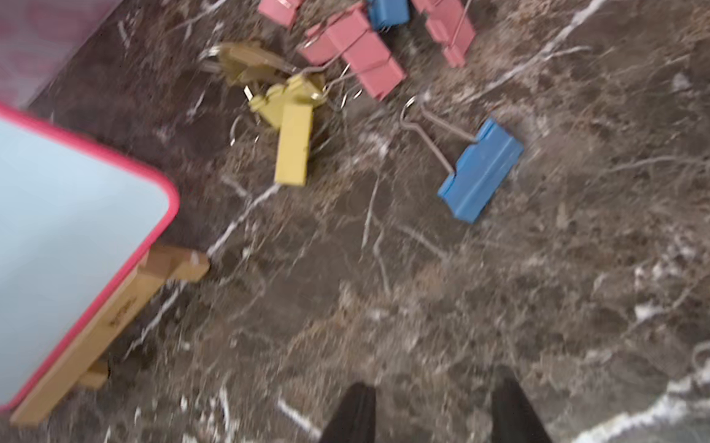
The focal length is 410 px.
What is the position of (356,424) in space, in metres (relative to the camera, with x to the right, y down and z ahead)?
(0.001, 0.035, 0.084)

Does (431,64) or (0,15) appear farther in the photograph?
(0,15)

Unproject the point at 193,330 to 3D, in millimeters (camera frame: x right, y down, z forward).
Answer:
(-125, 79, 373)

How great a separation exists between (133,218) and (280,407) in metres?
0.16

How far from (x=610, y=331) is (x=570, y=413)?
0.04 m

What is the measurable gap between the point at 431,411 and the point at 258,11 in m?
0.31

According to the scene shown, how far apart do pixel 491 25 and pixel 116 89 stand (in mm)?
402

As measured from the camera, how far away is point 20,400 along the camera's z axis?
0.41 meters

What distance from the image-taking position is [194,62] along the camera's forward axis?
1.286 ft

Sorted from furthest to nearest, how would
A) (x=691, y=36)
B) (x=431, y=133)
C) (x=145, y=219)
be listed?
(x=145, y=219) → (x=431, y=133) → (x=691, y=36)

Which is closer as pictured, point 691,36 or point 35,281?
point 691,36

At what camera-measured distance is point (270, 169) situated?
331mm

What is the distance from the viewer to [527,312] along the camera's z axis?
0.21 metres

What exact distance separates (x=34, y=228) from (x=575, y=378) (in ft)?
1.10

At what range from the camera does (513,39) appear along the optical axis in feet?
0.72

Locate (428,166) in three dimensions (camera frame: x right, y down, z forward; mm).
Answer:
(47, -33, 252)

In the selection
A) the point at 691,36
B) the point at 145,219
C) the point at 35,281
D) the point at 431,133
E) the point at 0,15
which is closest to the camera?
the point at 691,36

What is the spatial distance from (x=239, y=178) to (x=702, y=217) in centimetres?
31.2

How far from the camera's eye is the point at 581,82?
0.20m

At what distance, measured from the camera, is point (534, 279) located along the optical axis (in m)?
0.21

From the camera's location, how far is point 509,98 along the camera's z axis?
221 millimetres

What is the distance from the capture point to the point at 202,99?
1.257ft

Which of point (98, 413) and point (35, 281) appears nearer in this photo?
point (35, 281)
